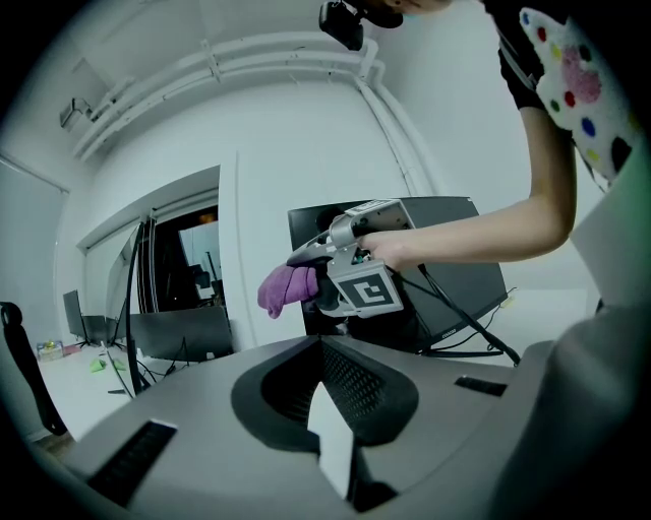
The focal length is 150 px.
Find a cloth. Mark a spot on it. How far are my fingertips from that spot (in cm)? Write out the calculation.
Where the fingertips would meet: at (334, 329), depth ≈ 11.0 cm
Cloth: at (288, 284), depth ≈ 21.9 cm
Ahead = object depth - fingertip depth = 21.9 - 11.0 = 10.9 cm
Right of the fingertips ≈ -6.0 cm
Down from the fingertips ≈ -1.6 cm
Straight-line distance = sqrt(ahead^2 + right^2 + down^2) = sqrt(10.9^2 + (-6.0)^2 + (-1.6)^2) = 12.5 cm
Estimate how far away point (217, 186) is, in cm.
86.4
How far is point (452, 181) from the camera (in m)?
0.76
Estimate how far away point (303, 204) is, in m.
0.77
